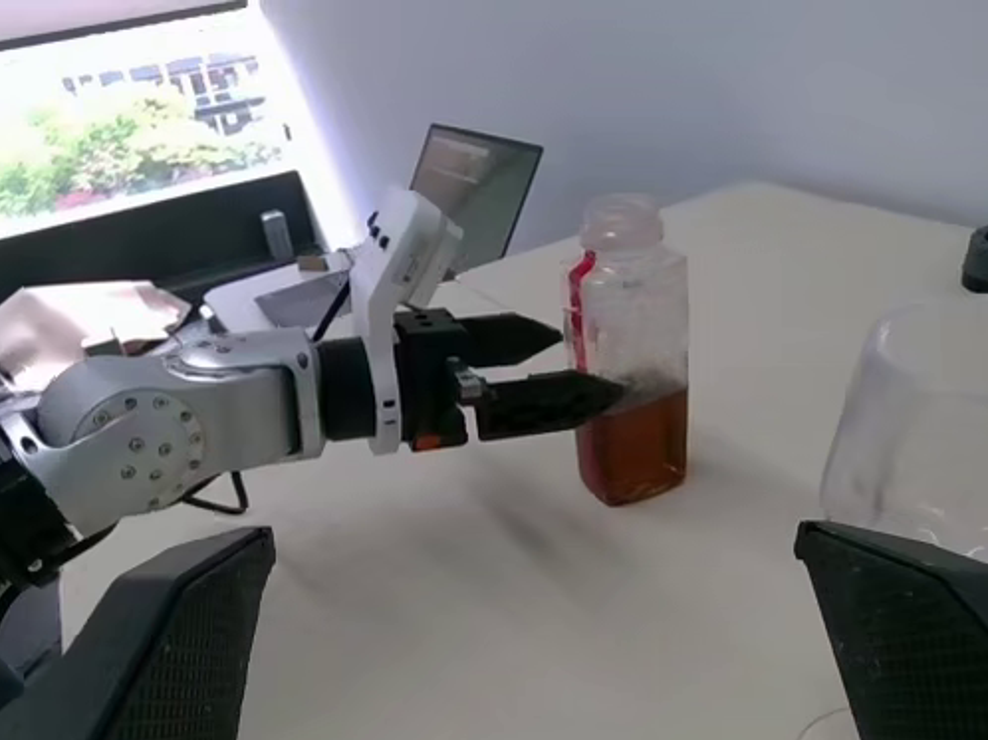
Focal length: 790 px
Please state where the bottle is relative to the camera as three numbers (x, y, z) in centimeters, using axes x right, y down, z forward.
7.6, -8.4, 34.4
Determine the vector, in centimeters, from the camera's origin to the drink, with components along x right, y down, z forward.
9.0, -1.3, 40.3
